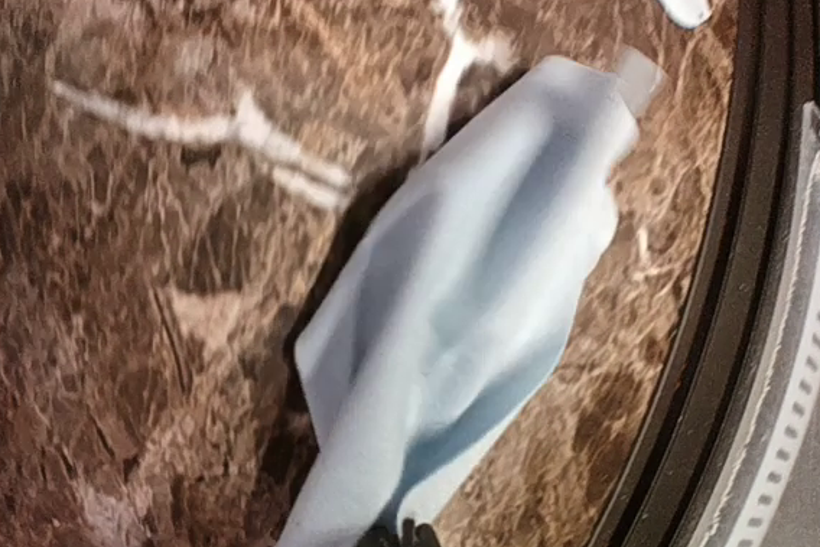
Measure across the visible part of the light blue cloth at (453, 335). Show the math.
Physical size ~ 4.8 cm
Endpoints: (346, 267), (537, 389)
Apparent size = sqrt((537 - 346)**2 + (389 - 267)**2) = 227 px
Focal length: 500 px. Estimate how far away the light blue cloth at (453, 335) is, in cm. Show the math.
Depth = focal length * physical size / apparent size = 500 * 4.8 / 227 = 10.6 cm
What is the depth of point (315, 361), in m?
0.098
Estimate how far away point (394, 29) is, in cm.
10.6
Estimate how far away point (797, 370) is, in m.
0.163
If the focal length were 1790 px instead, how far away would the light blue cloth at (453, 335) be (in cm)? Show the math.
Depth = focal length * physical size / apparent size = 1790 * 4.8 / 227 = 37.9 cm
